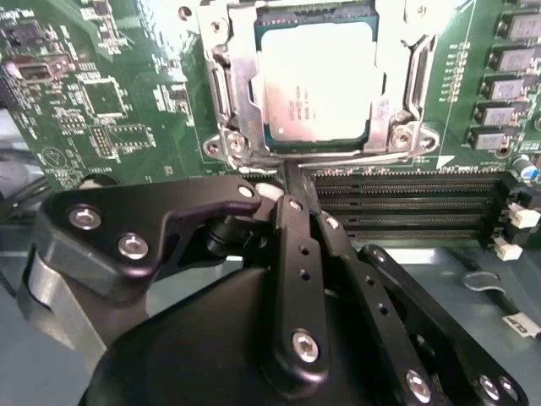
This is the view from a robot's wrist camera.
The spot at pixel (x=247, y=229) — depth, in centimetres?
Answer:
11.0
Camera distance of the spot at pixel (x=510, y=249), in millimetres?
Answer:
153
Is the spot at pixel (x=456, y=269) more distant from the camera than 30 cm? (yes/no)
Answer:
No.
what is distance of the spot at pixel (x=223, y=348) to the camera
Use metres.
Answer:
0.063
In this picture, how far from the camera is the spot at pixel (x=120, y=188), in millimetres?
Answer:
83
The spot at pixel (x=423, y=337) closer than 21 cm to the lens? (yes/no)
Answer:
Yes.
